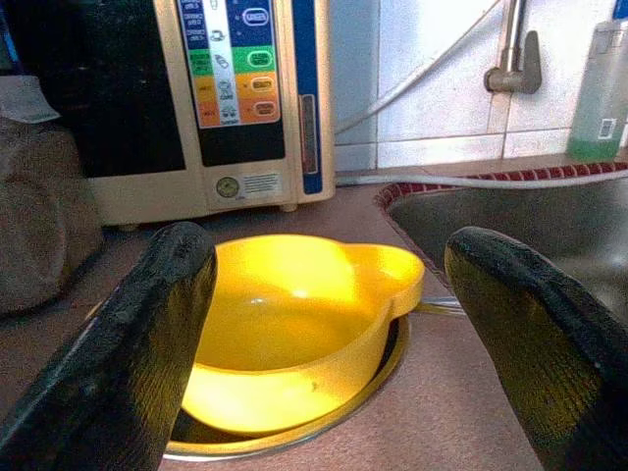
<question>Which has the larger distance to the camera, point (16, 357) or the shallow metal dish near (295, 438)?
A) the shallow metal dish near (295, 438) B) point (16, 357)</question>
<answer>B</answer>
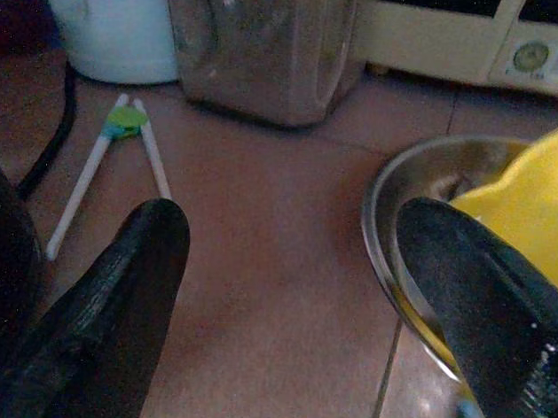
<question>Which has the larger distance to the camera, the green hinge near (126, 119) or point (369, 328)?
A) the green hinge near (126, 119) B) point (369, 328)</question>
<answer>A</answer>
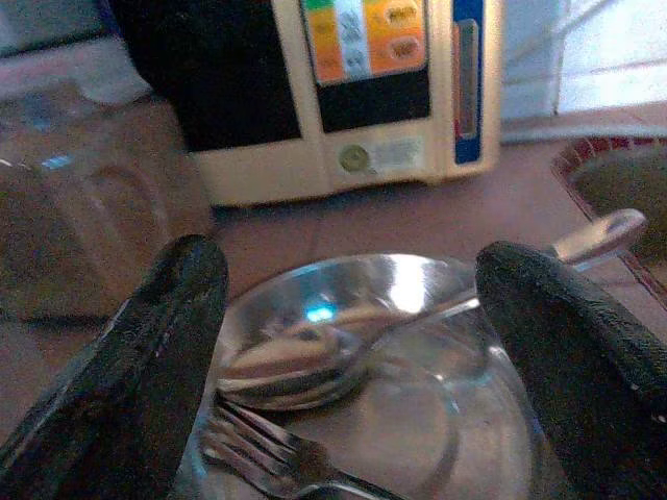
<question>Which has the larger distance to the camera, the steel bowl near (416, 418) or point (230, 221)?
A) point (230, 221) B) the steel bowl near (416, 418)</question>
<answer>A</answer>
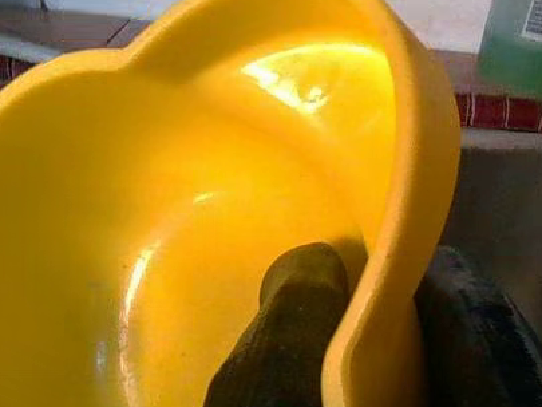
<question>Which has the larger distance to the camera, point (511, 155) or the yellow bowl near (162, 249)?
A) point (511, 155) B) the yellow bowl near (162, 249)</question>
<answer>A</answer>
